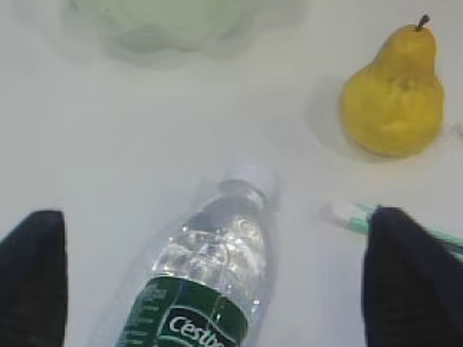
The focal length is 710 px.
The physical width of the pear @ (391, 104) comes out to 6.3 centimetres.
The vector from the pear @ (391, 104) to the bottle @ (199, 304) has a length of 18.2 centimetres.
